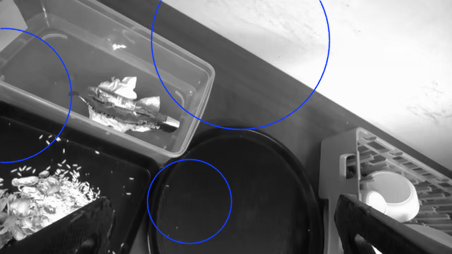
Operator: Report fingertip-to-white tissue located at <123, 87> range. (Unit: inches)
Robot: 13.7 inches
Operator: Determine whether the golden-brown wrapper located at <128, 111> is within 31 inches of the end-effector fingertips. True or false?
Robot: true
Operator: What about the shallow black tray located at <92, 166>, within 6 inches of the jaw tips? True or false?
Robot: false
